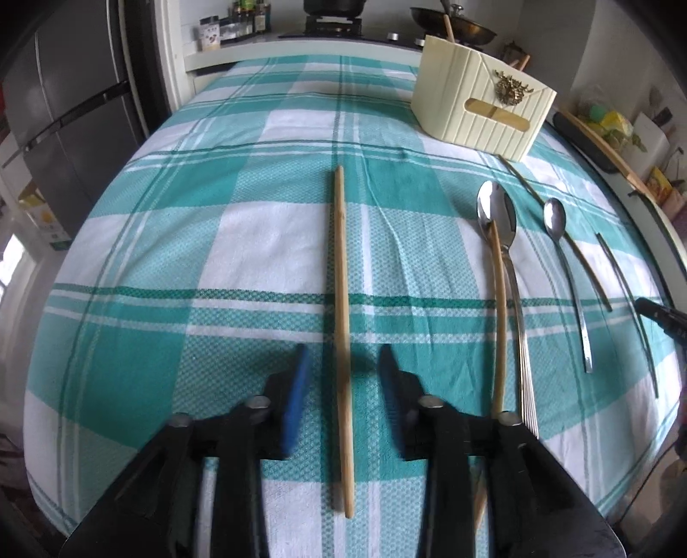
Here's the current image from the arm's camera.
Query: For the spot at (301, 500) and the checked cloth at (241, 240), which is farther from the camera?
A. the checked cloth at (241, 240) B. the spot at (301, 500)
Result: A.
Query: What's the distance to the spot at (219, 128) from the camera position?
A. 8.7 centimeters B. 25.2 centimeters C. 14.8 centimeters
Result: B.
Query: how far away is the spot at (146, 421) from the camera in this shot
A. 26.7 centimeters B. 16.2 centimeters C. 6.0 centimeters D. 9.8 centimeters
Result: D.
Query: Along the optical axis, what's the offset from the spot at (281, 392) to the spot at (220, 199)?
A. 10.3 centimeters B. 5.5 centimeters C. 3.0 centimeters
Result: A.
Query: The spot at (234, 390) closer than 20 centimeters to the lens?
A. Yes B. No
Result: A.
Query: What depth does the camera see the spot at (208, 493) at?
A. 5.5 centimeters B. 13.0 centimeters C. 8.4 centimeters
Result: C.
